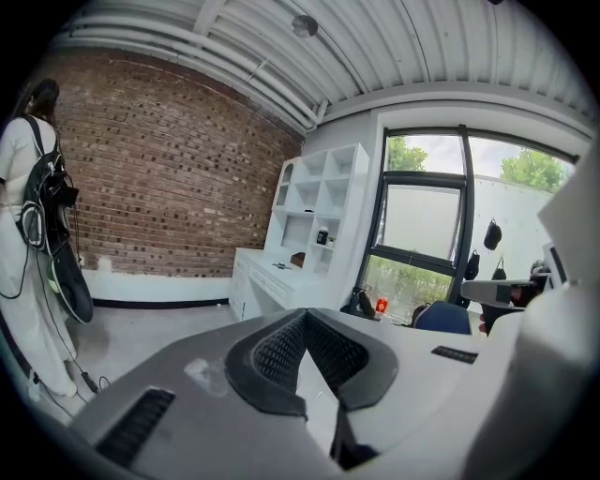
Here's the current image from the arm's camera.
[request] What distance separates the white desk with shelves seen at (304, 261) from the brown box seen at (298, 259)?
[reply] From the white desk with shelves seen at (304, 261) to the brown box seen at (298, 259) it is 9.3 centimetres.
